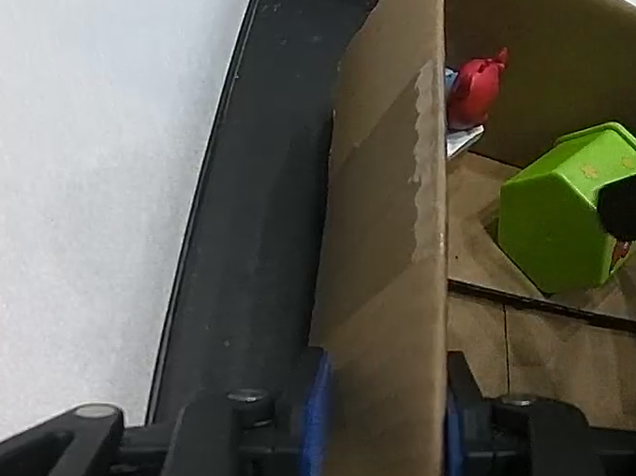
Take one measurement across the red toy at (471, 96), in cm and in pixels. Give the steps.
Real size ~ 2.7 cm
Opposite edges: (459, 129), (487, 58)
Size in the image = sqrt((487 - 459)**2 + (129 - 58)**2) = 76 px
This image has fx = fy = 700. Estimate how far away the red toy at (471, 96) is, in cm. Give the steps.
Distance = focal length * real size / size in the image = 700 * 2.7 / 76 = 24.9 cm
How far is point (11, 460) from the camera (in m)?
0.074
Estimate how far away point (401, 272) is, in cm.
15.3
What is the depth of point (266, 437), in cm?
10.3
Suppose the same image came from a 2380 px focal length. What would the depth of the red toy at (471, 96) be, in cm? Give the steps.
Distance = focal length * real size / size in the image = 2380 * 2.7 / 76 = 84.6 cm
